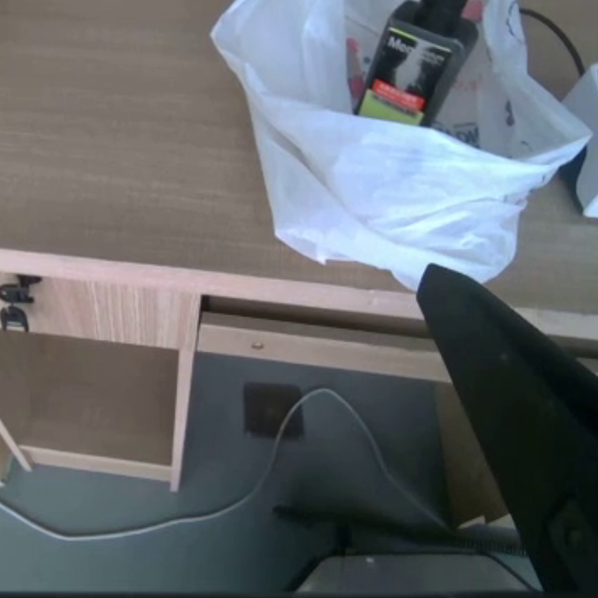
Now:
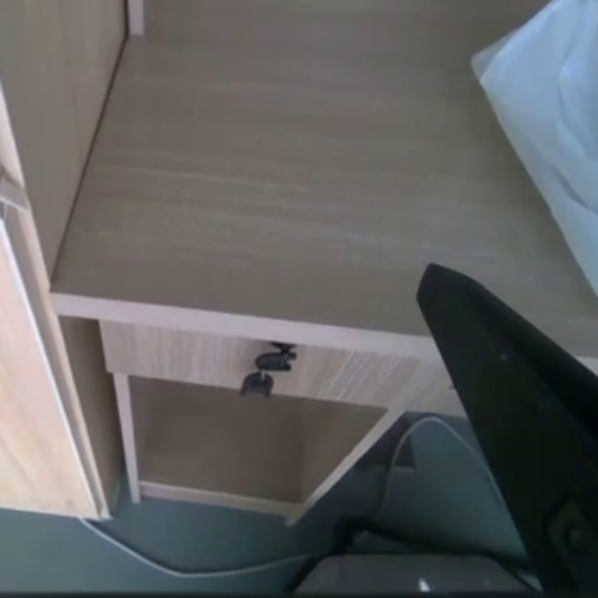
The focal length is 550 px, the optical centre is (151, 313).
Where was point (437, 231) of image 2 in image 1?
[170, 172]
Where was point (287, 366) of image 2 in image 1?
[29, 298]
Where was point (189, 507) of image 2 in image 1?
[79, 474]
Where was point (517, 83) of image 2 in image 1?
[255, 37]
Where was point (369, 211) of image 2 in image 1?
[112, 156]
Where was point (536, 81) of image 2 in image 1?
[276, 36]
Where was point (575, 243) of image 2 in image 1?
[267, 175]
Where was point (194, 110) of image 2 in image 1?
out of view
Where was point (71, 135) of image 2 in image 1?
out of view
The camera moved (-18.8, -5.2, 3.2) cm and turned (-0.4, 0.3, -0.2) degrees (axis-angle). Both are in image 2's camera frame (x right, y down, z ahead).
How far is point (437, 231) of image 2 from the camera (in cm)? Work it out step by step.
In image 1: (170, 172)
Lens distortion: small
With the camera's turn undone = (170, 172) rotated by (0.4, -0.3, 0.2) degrees = (168, 168)
Disparity in x = 168 - 437 = -269 px
Pixels from centre = 168 - 151 = 17 px
Depth = (focal length × move right - pixels from centre × move ahead) / disparity = (550 × (-18.8) - 17 × 3.2) / (-269) = (-10340 - 54.4) / (-269) = -10394.4 / (-269) = 38.6 cm
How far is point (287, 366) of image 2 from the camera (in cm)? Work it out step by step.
In image 1: (29, 298)
Lens distortion: small
With the camera's turn undone = (29, 298) rotated by (0.4, -0.3, 0.2) degrees = (26, 294)
Disparity in x = 26 - 287 = -261 px
Pixels from centre = 26 - 151 = -125 px
Depth = (focal length × move right - pixels from centre × move ahead) / disparity = (550 × (-18.8) - (-125) × 3.2) / (-261) = (-10340 - (-400)) / (-261) = -9940 / (-261) = 38.1 cm
